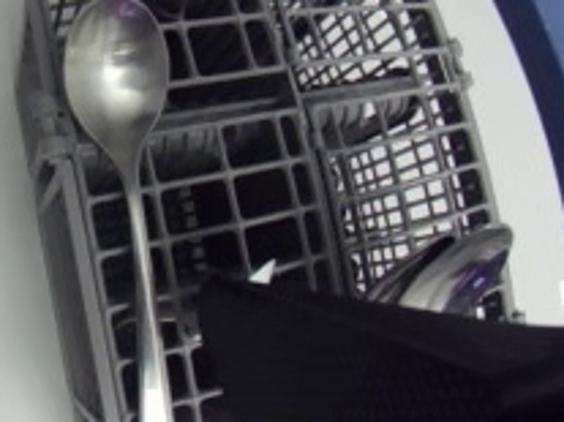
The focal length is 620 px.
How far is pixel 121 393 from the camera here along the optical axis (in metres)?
0.152

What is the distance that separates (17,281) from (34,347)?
0.100 feet

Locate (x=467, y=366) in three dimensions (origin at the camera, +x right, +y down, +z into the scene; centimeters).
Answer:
(2.1, 1.6, 6.3)

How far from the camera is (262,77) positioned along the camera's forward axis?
18.5 cm

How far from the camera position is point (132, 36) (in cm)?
15.3

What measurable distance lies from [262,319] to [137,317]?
0.214ft

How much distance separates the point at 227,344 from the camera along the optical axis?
0.115 m

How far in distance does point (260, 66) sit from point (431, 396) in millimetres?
139

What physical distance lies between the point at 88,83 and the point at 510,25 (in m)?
0.102

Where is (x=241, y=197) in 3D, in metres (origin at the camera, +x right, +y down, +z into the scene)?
(-0.012, -0.004, 0.187)

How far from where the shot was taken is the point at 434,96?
225 millimetres

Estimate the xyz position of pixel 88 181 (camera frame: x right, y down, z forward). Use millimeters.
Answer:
(-51, -8, 159)

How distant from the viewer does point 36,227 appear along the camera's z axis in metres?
0.260

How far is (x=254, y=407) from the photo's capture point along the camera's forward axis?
0.344 feet

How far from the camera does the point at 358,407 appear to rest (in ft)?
0.256

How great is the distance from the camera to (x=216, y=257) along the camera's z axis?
0.594ft

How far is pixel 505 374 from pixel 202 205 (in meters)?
0.130
